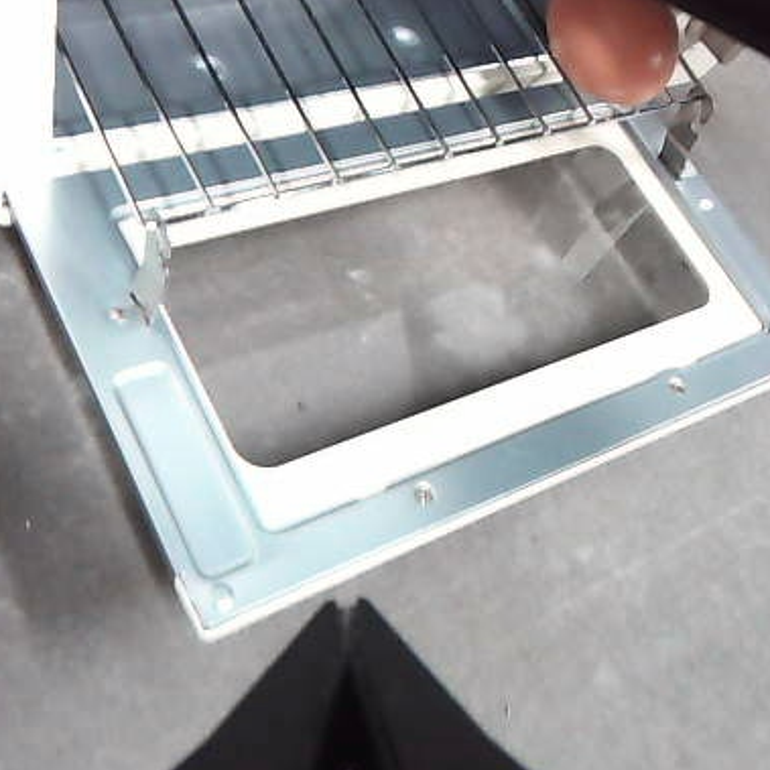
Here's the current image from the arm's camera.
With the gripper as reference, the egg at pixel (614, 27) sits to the right.
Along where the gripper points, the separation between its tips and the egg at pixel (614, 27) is 24 cm.
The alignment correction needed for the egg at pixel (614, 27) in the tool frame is 9 cm right and 8 cm up.
